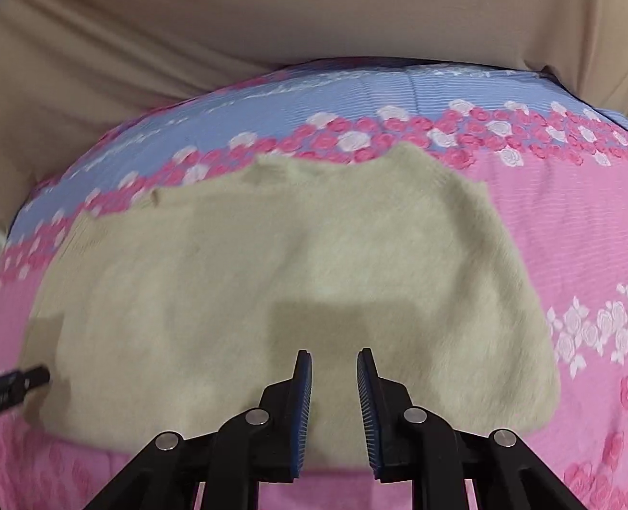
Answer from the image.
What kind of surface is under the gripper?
It is a soft surface covered with a floral patterned cloth, like a bedspread.
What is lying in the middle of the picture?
It is a folded piece of fuzzy cloth that looks like a sweater.
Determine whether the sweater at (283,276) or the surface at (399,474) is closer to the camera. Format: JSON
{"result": "surface at (399,474)"}
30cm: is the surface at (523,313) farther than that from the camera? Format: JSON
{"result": false}
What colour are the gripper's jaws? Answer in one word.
Black
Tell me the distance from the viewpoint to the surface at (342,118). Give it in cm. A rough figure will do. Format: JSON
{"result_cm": 35}
